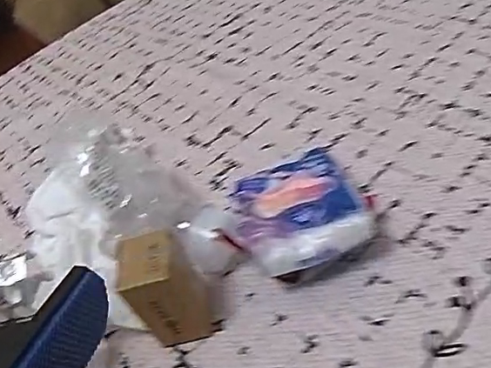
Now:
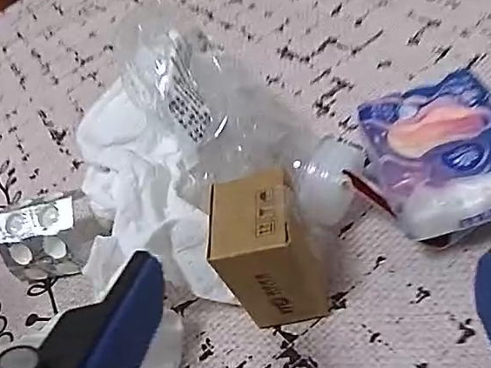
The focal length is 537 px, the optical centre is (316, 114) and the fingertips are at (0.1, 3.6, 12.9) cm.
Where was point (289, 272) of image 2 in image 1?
[175, 302]
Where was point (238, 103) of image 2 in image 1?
[141, 183]
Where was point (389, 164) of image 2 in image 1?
[248, 223]
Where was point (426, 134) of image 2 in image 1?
[282, 200]
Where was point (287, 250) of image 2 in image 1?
[168, 284]
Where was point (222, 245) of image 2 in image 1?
[124, 282]
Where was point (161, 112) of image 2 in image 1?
[83, 191]
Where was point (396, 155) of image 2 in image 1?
[255, 216]
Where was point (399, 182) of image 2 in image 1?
[253, 235]
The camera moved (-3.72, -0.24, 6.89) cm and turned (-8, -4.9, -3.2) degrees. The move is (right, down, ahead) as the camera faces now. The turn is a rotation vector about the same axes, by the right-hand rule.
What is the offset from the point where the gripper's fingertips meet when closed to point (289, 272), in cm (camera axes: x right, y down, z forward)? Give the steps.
Same point in image 1: (175, 302)
Lens distortion: too large to triangulate
Estimated depth: about 15.7 cm
Right of the camera: about -0.8 cm
Down from the camera: about 4.8 cm
Offset = (right, down, depth) - fingertips = (-0.8, 4.8, 15.7) - (0.1, 3.6, 12.9) = (-0.9, 1.2, 2.8) cm
Would the fingertips close on that exact spot? no
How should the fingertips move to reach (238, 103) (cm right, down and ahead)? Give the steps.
Same point in image 1: (141, 183)
Lens distortion: too large to triangulate
Estimated depth: about 19.5 cm
Right of the camera = (x - centre x) * depth / focal length = (238 - 316) * 19.5 / 537 = -2.8 cm
Down from the camera = (y - centre y) * depth / focal length = (103 - 114) * 19.5 / 537 = -0.4 cm
Offset = (right, down, depth) - fingertips = (-2.8, -0.4, 19.5) - (0.1, 3.6, 12.9) = (-2.9, -4.0, 6.6) cm
Would the fingertips close on that exact spot? no
